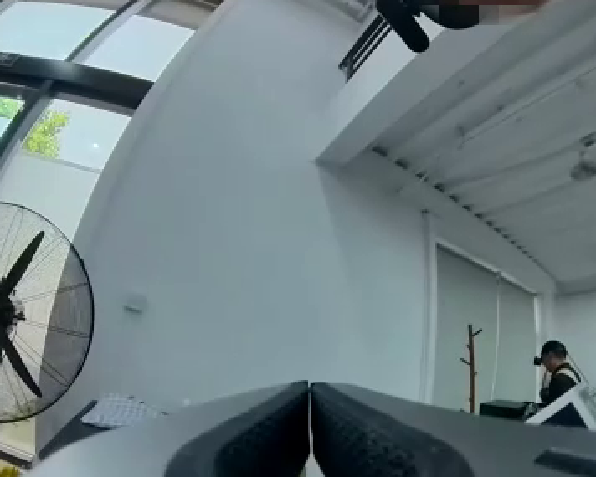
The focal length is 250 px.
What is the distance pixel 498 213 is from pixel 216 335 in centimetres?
321.0

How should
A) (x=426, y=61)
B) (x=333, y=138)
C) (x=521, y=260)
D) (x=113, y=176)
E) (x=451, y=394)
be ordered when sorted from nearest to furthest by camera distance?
(x=426, y=61) → (x=113, y=176) → (x=333, y=138) → (x=451, y=394) → (x=521, y=260)

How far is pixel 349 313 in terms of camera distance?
5.831ft

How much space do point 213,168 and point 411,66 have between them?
134.5 centimetres

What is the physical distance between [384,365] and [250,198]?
1627 mm

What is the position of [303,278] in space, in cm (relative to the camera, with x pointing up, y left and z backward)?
(-27.5, -3.9, -170.6)

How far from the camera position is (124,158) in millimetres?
1423

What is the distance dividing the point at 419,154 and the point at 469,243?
52.09 inches

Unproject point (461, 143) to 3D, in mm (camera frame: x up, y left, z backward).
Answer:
(806, -1335, -1802)

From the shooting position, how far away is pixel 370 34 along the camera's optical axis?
2.126 metres

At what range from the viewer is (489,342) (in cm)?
270.8

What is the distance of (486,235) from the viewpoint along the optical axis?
2.763m

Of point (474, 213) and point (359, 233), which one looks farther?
point (474, 213)

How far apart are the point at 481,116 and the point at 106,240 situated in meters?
2.658

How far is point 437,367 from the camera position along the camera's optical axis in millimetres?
2172

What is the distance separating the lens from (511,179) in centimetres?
200.6

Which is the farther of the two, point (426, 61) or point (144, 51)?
point (144, 51)

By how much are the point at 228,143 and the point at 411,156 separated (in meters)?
1.562

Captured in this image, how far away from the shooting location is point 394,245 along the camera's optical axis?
213.5cm

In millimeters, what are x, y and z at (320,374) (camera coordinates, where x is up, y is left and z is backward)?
(-919, -148, -1569)

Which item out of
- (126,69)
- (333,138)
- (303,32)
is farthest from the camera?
(303,32)

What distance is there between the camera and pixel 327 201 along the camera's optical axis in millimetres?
1956

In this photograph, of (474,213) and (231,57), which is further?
(474,213)
